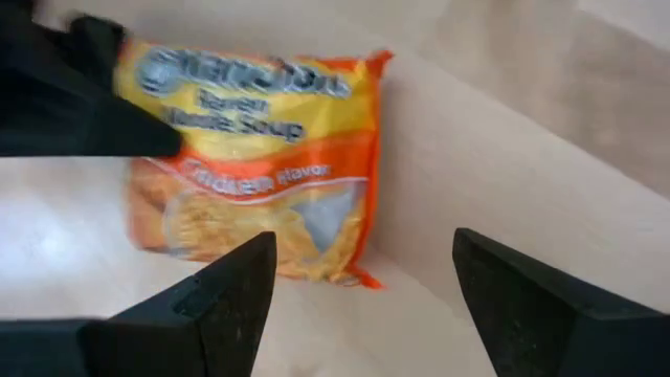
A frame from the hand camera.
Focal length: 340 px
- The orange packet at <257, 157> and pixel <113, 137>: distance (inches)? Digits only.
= 2.5
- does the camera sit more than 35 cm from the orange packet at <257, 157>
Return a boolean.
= false
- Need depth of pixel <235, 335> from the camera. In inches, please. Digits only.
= 2.8
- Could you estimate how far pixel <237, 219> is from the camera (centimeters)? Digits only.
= 15.9
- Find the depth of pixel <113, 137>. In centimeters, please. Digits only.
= 14.9
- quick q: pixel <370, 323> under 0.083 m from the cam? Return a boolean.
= false
